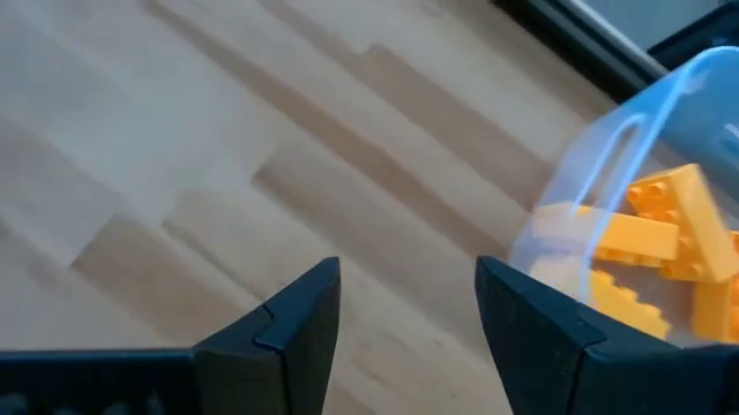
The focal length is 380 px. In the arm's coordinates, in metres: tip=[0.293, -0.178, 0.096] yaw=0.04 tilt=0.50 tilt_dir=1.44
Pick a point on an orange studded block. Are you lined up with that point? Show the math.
Orange studded block: pixel (614, 301)
Going straight down, the gripper lands at: (377, 266)
Gap right in the image ≈ 0.122 m
Gap up in the image ≈ -0.018 m
Image right, in the arm's axes = (cos(yaw), sin(yaw)) = (cos(0.04), sin(0.04)) = (0.999, 0.040)
Image up, in the arm's axes = (-sin(yaw), cos(yaw)) = (-0.040, 0.999)
Move = gap right · image right + gap up · image up = 0.122 · (0.999, 0.040) + (-0.018) · (-0.040, 0.999) = (0.123, -0.013) m
Target = tip + move = (0.293, -0.178) + (0.123, -0.013) = (0.416, -0.191) m
Distance to move = √(0.123² + (-0.013)²) = 0.124 m
Lined up (within 0.02 m)? 0.124 ≥ 0.02, so no
